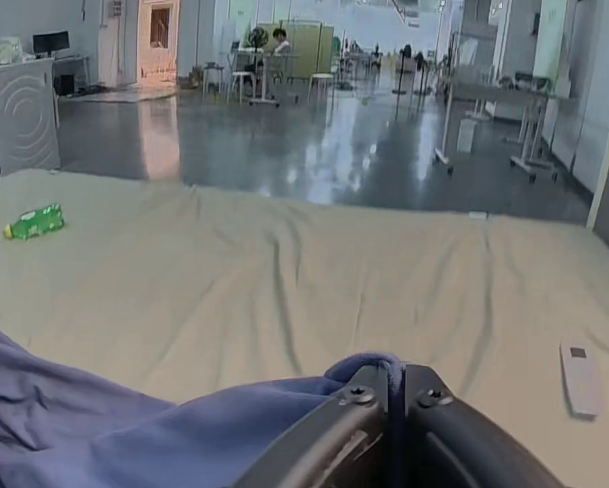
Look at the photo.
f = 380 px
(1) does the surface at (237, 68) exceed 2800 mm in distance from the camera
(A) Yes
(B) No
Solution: A
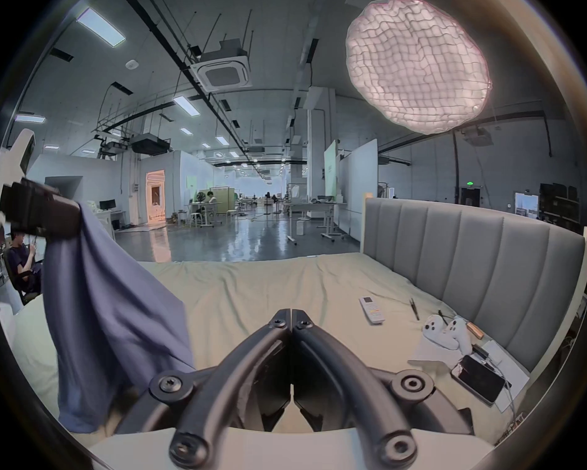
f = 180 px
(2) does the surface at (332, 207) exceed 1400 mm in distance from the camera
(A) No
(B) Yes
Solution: B
